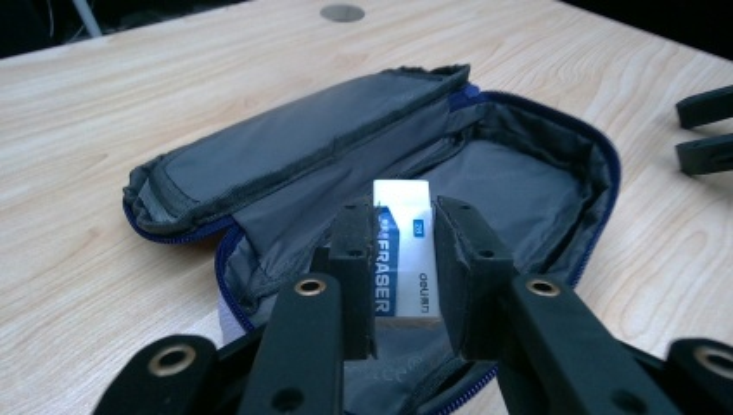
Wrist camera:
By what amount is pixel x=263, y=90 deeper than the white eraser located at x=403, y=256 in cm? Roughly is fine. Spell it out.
Twenty centimetres.

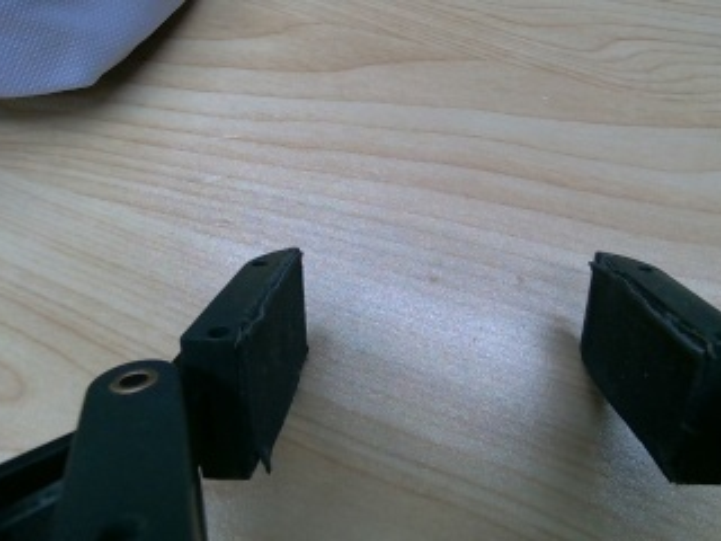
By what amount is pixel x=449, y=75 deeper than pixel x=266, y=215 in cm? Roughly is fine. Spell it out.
Two centimetres.

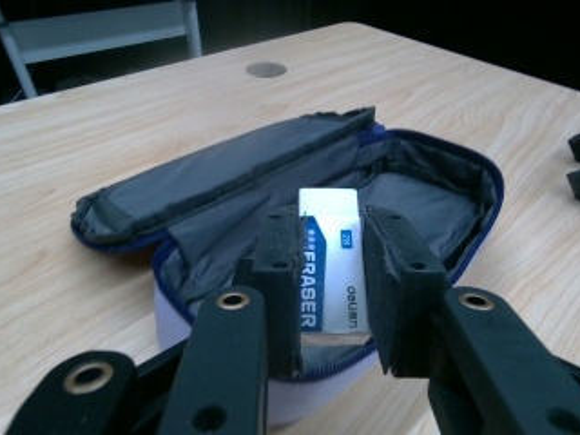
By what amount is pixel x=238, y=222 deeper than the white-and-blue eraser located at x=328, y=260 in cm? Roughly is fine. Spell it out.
Thirteen centimetres.

